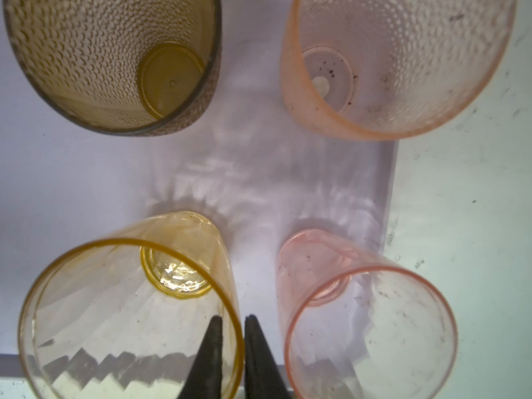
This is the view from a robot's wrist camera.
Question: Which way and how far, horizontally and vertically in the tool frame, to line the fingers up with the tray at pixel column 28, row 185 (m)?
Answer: Move the gripper 0.146 m left and 0.022 m up.

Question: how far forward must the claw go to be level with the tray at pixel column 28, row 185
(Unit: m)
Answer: Around 0.089 m to go.

